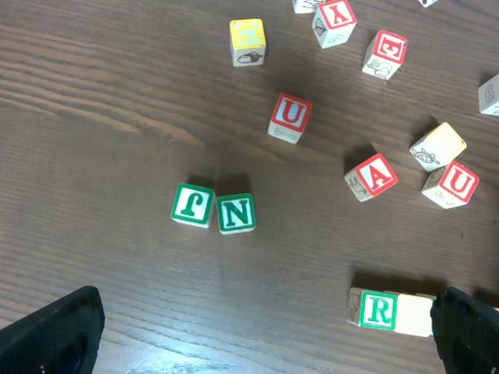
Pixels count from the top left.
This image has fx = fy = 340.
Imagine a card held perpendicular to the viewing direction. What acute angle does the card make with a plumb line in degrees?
78
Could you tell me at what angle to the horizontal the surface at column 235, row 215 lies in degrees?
1
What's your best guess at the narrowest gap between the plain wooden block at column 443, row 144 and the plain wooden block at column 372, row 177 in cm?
4.2
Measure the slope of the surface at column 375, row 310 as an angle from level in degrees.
2
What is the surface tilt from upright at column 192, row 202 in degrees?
89
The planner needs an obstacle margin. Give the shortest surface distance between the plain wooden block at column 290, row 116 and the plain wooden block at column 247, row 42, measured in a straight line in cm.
4.8
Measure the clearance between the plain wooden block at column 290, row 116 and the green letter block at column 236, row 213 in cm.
6.5
